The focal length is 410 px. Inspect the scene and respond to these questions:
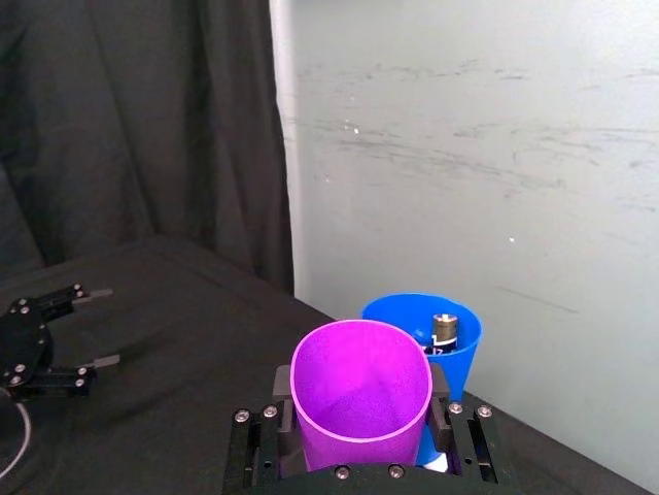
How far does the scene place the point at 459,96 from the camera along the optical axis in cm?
61.7

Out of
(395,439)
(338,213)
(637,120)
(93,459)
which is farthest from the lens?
(338,213)

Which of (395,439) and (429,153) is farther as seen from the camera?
(429,153)

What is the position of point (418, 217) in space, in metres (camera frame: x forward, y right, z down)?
(0.748, 0.166, -0.057)

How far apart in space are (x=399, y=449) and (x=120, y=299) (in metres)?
0.580

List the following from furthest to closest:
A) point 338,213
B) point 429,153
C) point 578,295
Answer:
point 338,213 → point 429,153 → point 578,295

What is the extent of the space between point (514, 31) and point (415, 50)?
15.5cm

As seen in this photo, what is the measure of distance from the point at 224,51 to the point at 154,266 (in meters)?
0.433

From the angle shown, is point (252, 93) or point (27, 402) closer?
point (27, 402)

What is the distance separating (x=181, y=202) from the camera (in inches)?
33.43

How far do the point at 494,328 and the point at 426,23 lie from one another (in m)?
0.515

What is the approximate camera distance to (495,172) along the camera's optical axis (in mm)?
617

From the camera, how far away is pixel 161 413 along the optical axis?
0.403 metres

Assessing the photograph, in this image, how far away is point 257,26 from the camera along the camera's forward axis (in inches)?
31.16

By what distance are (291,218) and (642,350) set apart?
27.92 inches

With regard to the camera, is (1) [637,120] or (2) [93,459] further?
(1) [637,120]

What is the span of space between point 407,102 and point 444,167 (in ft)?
0.418

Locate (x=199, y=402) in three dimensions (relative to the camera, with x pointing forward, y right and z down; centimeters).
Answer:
(41.4, -13.3, 15.9)

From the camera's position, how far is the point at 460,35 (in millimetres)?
586

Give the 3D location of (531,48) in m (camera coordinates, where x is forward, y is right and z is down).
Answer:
(0.528, 0.267, -0.261)

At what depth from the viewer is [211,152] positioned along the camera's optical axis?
2.785 feet

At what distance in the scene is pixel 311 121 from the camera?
86.3 cm

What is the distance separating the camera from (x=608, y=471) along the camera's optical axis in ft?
1.065
